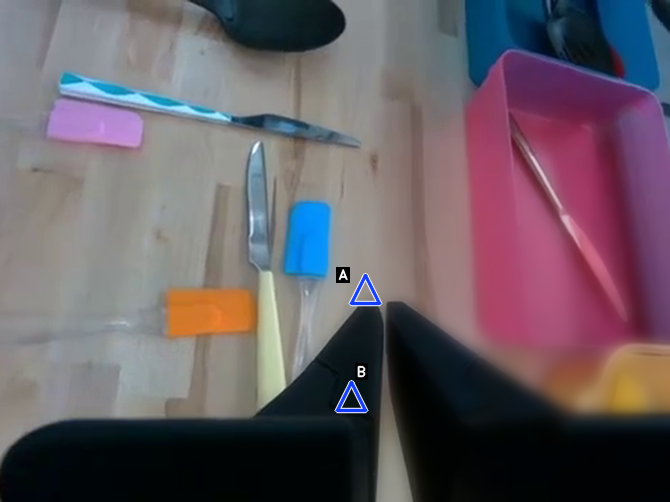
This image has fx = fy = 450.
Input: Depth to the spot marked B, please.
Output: 0.063 metres
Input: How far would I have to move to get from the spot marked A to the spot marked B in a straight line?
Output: 0.293 metres
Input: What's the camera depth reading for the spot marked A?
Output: 0.355 metres
